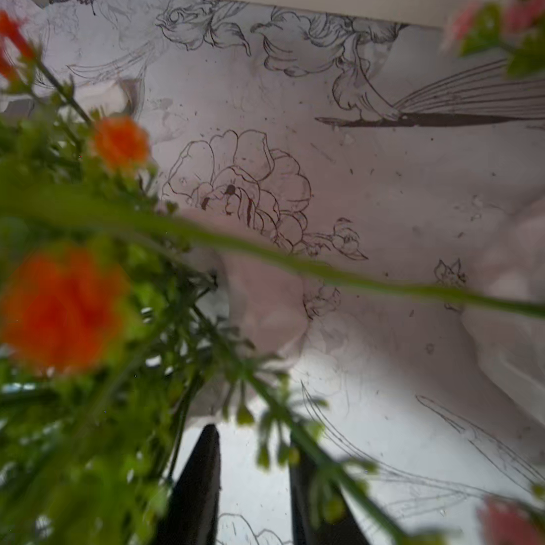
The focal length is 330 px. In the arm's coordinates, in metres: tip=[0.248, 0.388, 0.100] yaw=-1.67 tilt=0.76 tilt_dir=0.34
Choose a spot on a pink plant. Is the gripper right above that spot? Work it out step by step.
Pink plant: at (520, 533)
Where the gripper would land: (318, 392)
Gap right in the picture ~ 0.083 m
Gap up in the picture ~ -0.046 m
Picture right, in the arm's axes = (cos(yaw), sin(yaw)) = (cos(-1.67), sin(-1.67)) = (-0.099, -0.995)
Picture up, in the arm's axes = (-sin(yaw), cos(yaw)) = (0.995, -0.099)
Move = gap right * picture right + gap up * picture up = 0.083 * (-0.099, -0.995) + (-0.046) * (0.995, -0.099) = (-0.054, -0.078) m
Target = tip + move = (0.248, 0.388) + (-0.054, -0.078) = (0.194, 0.310) m
Distance to move = sqrt((-0.054)**2 + (-0.078)**2) = 0.095 m
Lined up (within 0.02 m)? 0.095 >= 0.02, so no
